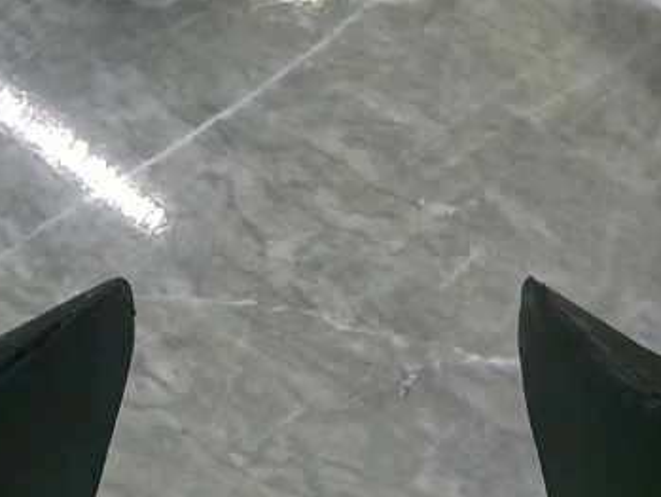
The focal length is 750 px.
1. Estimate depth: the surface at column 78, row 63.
Approximately 35.5 cm.
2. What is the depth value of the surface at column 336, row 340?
Approximately 36.4 cm.
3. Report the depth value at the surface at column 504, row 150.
Approximately 33.9 cm.
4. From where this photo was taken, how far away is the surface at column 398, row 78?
Approximately 33.9 cm.
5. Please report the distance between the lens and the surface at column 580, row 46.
Approximately 32.7 cm.
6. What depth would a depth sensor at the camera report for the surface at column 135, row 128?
Approximately 35.7 cm.
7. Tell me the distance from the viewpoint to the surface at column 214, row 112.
Approximately 35.2 cm.
